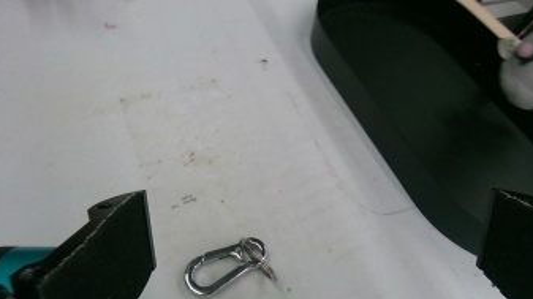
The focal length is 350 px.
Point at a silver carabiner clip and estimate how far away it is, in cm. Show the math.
Location: (247, 252)
Edges: (186, 276), (266, 258)
Span in the image = sqrt((266 - 186)**2 + (276 - 258)**2) = 82 px
Real span ~ 4.5 cm
Distance = focal length * real span / span in the image = 350 * 4.5 / 82 = 19.2 cm
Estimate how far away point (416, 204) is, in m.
0.235
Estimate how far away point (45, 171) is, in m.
0.215
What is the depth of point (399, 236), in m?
0.222
